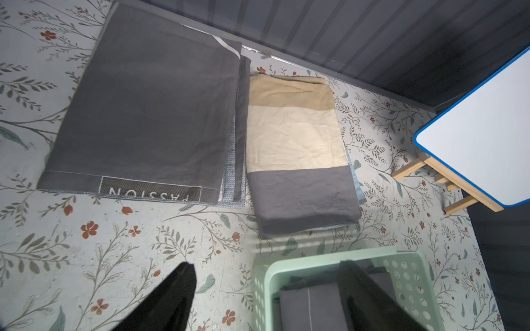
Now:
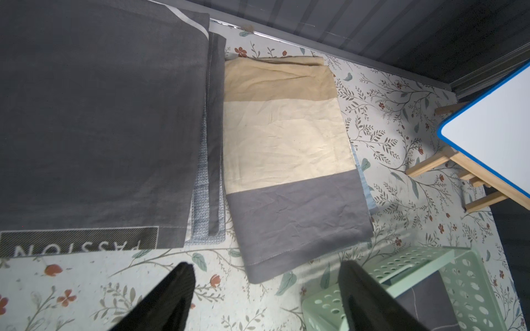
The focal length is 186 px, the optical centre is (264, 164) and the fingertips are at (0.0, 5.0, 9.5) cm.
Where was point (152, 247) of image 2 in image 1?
[197, 200]
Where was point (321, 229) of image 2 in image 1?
[319, 207]
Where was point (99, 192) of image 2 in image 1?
[163, 159]
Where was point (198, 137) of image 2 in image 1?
[230, 129]
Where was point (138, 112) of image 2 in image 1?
[190, 107]
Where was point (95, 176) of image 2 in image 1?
[160, 148]
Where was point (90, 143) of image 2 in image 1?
[158, 124]
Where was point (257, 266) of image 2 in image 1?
[268, 226]
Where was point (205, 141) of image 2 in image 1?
[234, 133]
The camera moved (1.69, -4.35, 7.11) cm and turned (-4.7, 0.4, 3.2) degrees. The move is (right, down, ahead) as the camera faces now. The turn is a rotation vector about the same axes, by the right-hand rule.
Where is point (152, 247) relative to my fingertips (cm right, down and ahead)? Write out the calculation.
Match in image 1: (197, 200)
Lens distortion: small
With the camera's turn undone = (197, 200) rotated by (4.7, -0.4, -3.2) degrees = (198, 188)
Shift in y = 188 - 247 = -59 px
Pixels from centre = 188 - 164 = 24 px
Depth = (focal length * move down - pixels from centre * move ahead) / shift = (186 * (-4.35) - 24 * 7.11) / (-59) = (-809.1 - 170.64) / (-59) = -979.74 / (-59) = 16.6 cm
Right of the camera ~ -10.0 cm
Down from the camera ~ 6.9 cm
Offset = (right, down, depth) - fingertips = (-10.0, 6.9, 16.6) - (0.0, 5.0, 9.5) = (-10.0, 1.9, 7.1) cm
Is that point where the fingertips would close? no
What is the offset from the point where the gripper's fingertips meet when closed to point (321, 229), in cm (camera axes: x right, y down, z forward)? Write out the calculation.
Match in image 1: (319, 207)
Lens distortion: small
With the camera's turn undone = (319, 207) rotated by (4.7, -0.4, -3.2) degrees = (319, 188)
Shift in y = 188 - 229 = -41 px
Pixels from centre = 188 - 164 = 24 px
Depth = (focal length * move down - pixels from centre * move ahead) / shift = (186 * (-4.35) - 24 * 7.11) / (-41) = (-809.1 - 170.64) / (-41) = -979.74 / (-41) = 23.9 cm
Right of the camera ~ 7.4 cm
Down from the camera ~ 7.9 cm
Offset = (right, down, depth) - fingertips = (7.4, 7.9, 23.9) - (0.0, 5.0, 9.5) = (7.4, 2.9, 14.4) cm
Is that point where the fingertips would close? no
